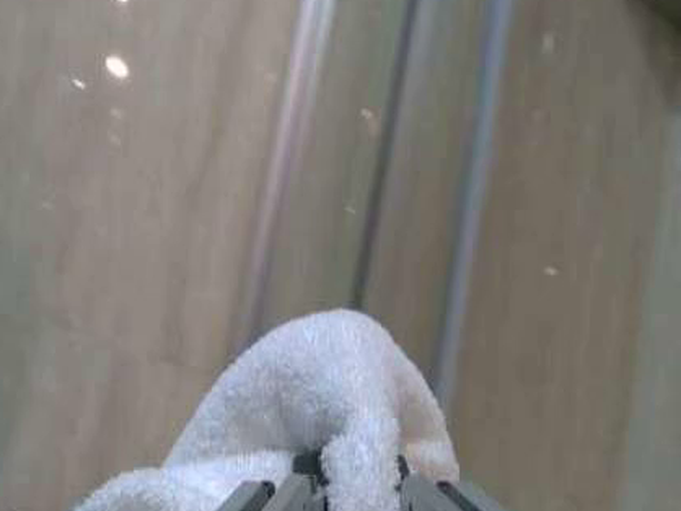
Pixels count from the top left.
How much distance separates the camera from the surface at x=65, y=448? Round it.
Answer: 29 in
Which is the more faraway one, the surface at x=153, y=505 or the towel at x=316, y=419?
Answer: The towel at x=316, y=419
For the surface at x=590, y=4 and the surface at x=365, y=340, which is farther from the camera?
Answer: The surface at x=590, y=4
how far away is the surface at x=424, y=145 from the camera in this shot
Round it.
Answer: 40 in
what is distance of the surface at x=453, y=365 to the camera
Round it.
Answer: 40 in
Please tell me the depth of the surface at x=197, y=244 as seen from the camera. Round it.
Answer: 32 in
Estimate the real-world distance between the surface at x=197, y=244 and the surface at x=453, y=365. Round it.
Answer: 20 in
